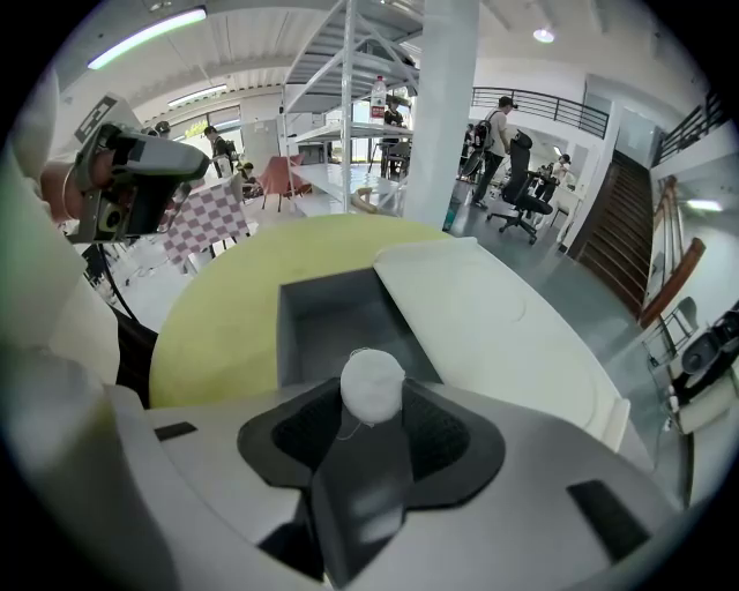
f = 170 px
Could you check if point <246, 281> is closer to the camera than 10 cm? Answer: No.
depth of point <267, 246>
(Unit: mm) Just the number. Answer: 317
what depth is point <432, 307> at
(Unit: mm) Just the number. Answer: 131
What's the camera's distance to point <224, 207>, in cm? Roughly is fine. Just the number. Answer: 93
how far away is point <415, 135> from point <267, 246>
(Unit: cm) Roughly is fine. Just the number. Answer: 111
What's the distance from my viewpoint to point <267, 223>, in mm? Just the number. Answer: 2134
